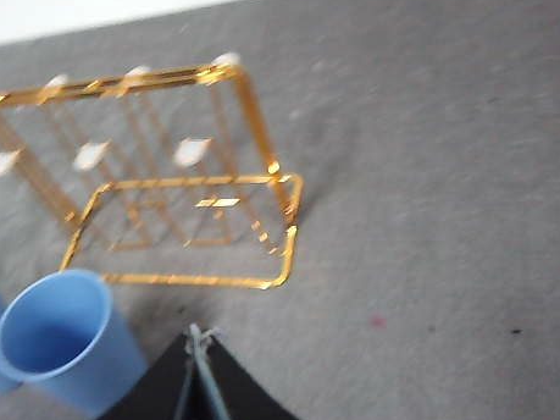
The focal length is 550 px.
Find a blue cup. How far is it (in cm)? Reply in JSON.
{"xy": [62, 338], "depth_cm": 42.9}
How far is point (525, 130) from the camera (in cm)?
47.2
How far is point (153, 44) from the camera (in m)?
0.762
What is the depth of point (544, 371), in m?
0.350
